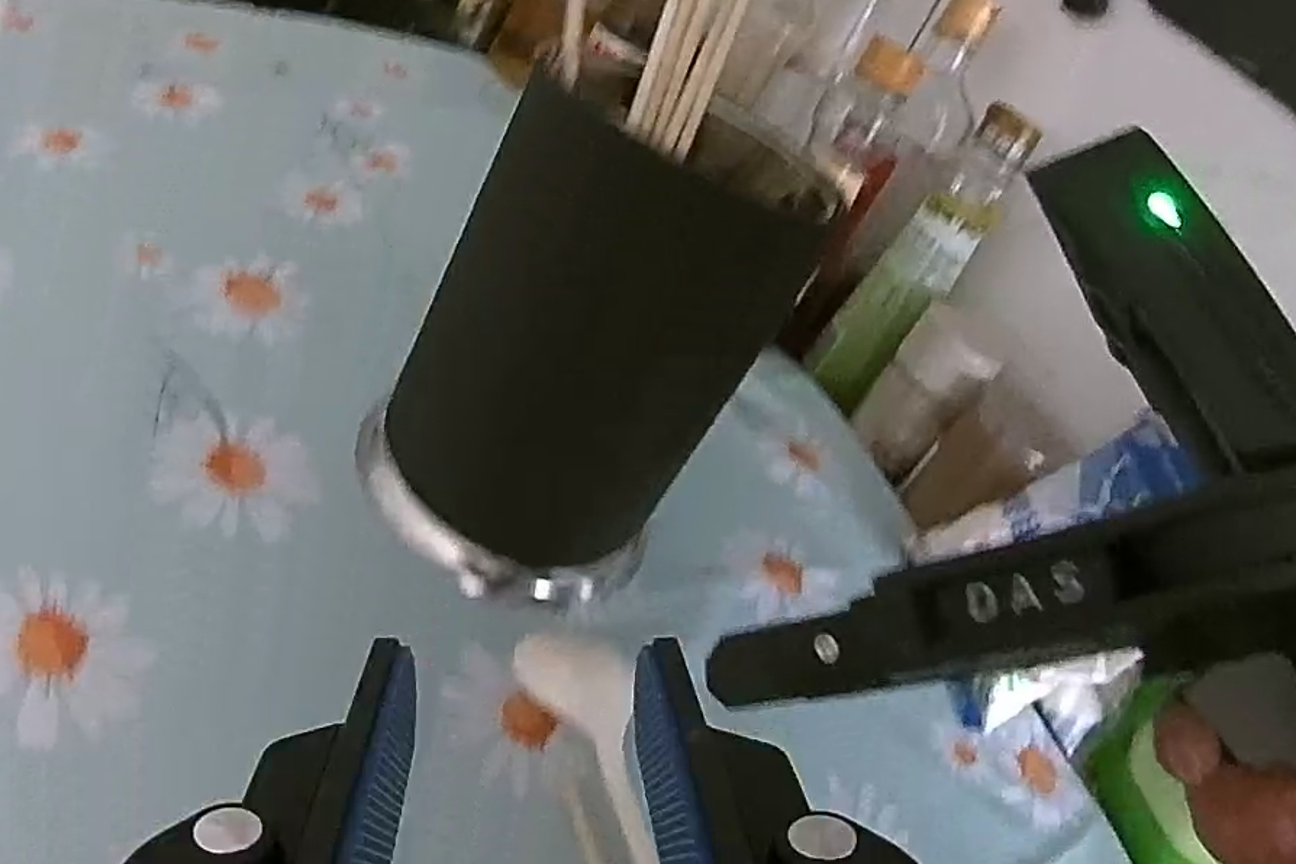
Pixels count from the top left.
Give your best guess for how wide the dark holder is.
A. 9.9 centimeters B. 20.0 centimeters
A.
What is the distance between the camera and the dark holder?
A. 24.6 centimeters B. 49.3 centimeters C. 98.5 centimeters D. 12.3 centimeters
A.
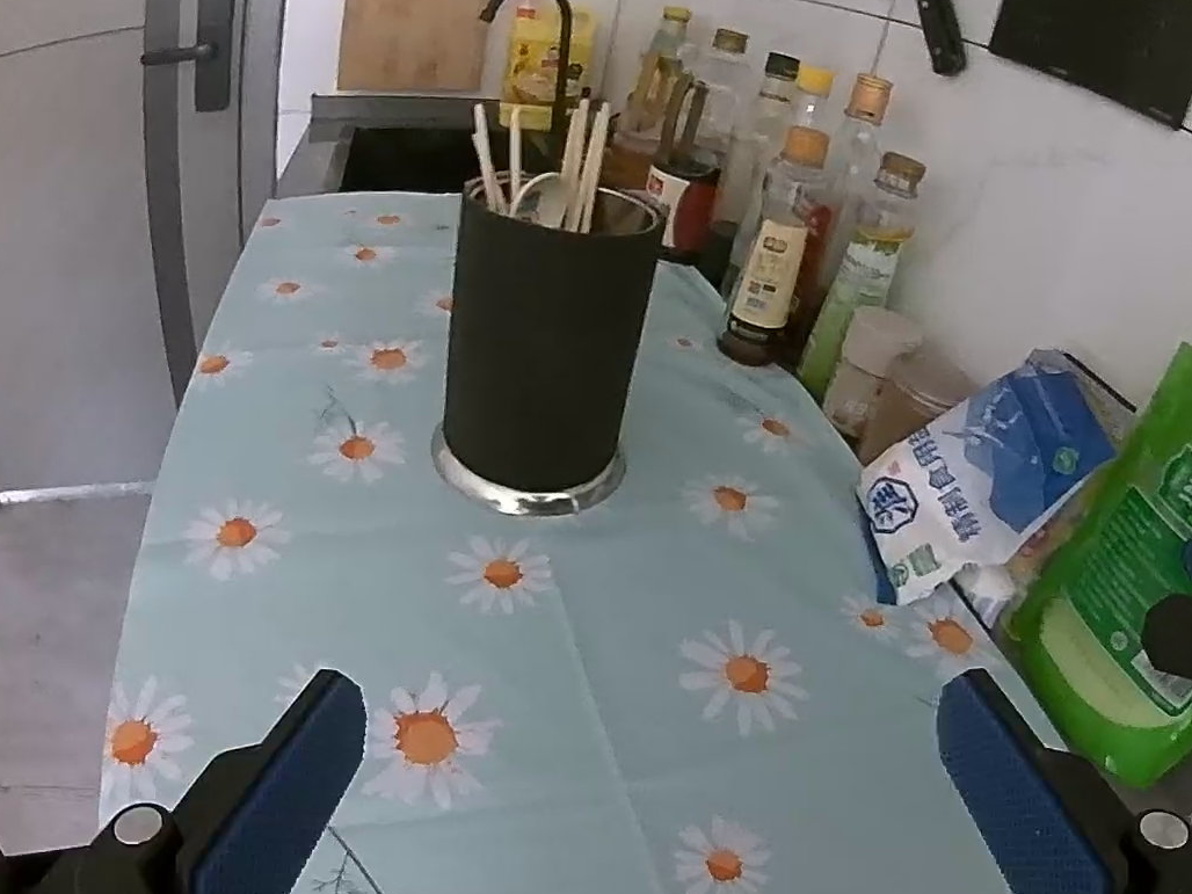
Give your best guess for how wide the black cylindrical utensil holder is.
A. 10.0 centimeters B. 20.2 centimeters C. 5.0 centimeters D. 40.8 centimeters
A.
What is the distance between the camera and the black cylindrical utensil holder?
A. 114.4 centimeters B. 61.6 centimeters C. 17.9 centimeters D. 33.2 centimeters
D.
